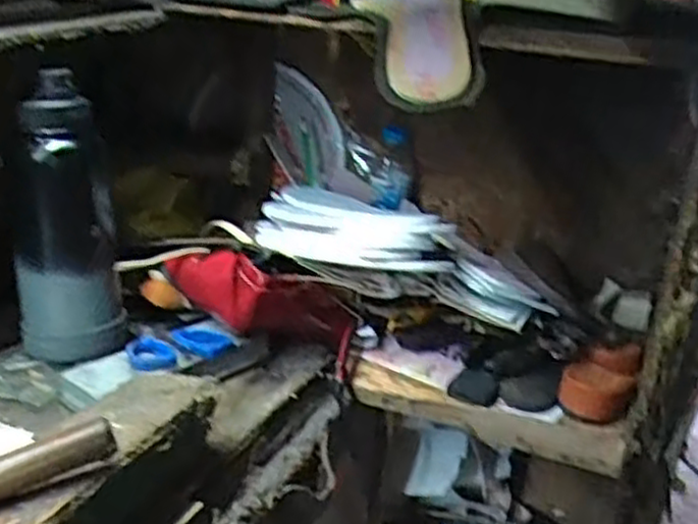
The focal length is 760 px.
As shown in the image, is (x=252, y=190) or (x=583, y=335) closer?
(x=583, y=335)

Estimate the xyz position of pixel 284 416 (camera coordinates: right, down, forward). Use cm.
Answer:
(-5.6, 13.5, 66.6)

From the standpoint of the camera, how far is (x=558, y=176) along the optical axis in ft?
2.823

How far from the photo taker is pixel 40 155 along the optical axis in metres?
0.642

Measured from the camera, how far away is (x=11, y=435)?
1.954 feet

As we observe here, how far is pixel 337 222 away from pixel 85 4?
0.352 meters

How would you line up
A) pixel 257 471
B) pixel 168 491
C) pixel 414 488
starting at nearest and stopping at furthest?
pixel 168 491
pixel 257 471
pixel 414 488

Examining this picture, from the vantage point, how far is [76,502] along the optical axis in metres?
0.453

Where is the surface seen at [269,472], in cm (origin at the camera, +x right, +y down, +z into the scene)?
(-6.5, 17.2, 62.2)

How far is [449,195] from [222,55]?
345 mm

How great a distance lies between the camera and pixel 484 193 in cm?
93.4

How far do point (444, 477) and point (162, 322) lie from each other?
13.58 inches

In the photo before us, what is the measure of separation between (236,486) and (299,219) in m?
0.328

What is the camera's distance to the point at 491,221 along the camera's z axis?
97.3 cm

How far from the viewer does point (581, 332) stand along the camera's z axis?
2.420 feet

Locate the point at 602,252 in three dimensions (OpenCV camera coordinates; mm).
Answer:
(326, -12, 971)

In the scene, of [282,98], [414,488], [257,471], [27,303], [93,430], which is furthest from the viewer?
[282,98]

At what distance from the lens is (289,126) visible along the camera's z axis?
3.285ft

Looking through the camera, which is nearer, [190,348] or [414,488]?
[190,348]

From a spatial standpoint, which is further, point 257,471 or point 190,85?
point 190,85

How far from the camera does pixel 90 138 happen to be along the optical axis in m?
0.673

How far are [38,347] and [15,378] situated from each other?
36mm

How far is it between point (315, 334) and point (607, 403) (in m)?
0.278
